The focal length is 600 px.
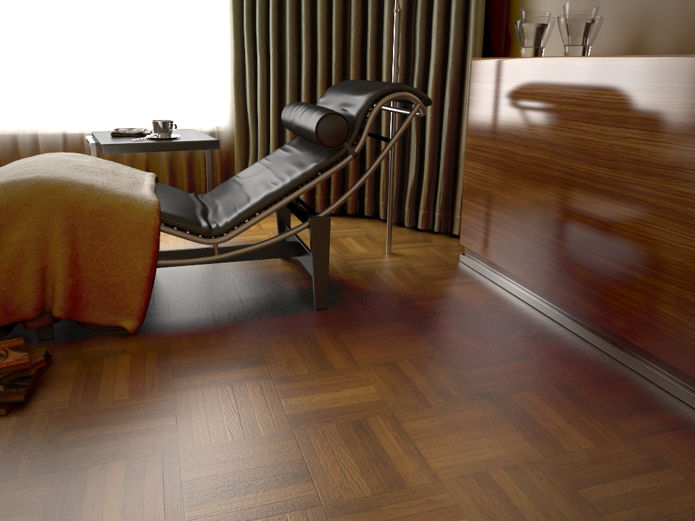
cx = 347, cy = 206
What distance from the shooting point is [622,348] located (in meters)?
1.81

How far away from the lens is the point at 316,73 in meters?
3.40

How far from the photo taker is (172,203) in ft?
6.98

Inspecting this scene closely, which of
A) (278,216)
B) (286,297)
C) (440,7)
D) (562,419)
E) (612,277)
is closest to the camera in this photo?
(562,419)

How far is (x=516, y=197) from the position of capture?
88.7 inches

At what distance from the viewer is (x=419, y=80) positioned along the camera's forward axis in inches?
120

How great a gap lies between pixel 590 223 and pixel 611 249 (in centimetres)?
11

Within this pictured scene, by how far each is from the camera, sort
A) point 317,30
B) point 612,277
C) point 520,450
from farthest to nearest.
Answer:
point 317,30, point 612,277, point 520,450

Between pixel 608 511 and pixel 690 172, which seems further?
pixel 690 172

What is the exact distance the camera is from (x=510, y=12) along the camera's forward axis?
2.99m

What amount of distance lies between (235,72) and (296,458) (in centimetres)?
268

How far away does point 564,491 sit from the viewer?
124cm

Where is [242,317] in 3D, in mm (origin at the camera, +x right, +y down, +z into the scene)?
(-363, 383, 2075)

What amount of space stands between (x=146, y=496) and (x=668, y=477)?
110cm

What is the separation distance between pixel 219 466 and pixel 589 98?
1.47 m

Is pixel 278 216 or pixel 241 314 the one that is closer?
pixel 241 314

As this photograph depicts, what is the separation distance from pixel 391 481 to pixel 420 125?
212cm

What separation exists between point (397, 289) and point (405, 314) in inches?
9.7

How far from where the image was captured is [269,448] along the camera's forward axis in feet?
4.47

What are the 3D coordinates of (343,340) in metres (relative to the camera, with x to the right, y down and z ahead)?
(-0.01, 0.43, 1.91)

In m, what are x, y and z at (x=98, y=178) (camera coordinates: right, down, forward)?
(-0.82, -0.09, 1.97)

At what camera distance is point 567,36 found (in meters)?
2.09

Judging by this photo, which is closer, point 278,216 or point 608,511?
point 608,511
